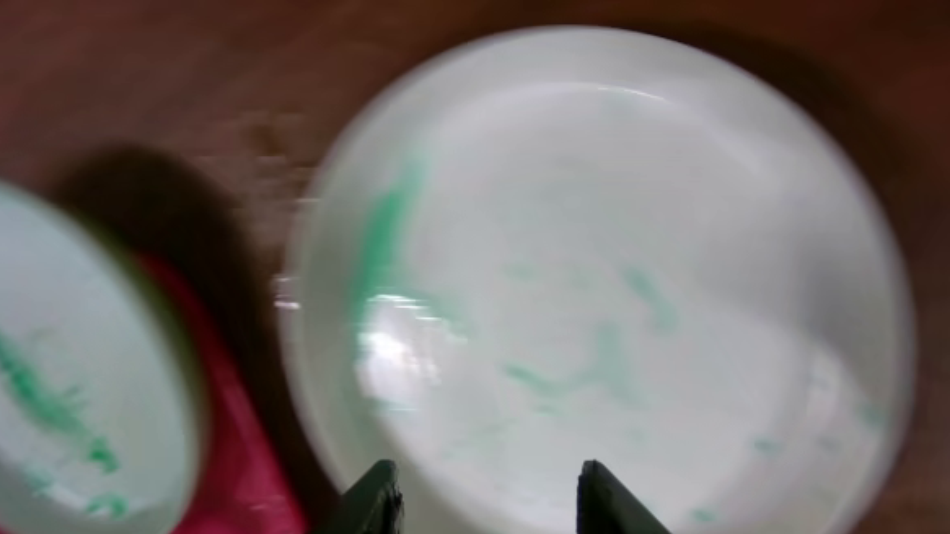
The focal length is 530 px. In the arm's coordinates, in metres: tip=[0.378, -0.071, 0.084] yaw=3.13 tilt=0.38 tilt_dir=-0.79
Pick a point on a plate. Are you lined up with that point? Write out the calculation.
Plate: at (597, 284)
Where the gripper would land: (561, 354)
Error right in the image ≈ 0.011 m
Error up in the image ≈ 0.024 m
Image right, in the arm's axes = (cos(yaw), sin(yaw)) = (cos(3.13), sin(3.13)) = (-1.000, 0.012)
Image up, in the arm's axes = (-sin(yaw), cos(yaw)) = (-0.012, -1.000)
Move = error right × image right + error up × image up = 0.011 × (-1.000, 0.012) + 0.024 × (-0.012, -1.000) = (-0.011, -0.024) m
New position = tip + move = (0.378, -0.071) + (-0.011, -0.024) = (0.367, -0.095) m
Distance to move = √((-0.011)² + (-0.024)²) = 0.026 m
Lined up (within 0.02 m)? 0.026 ≥ 0.02, so no
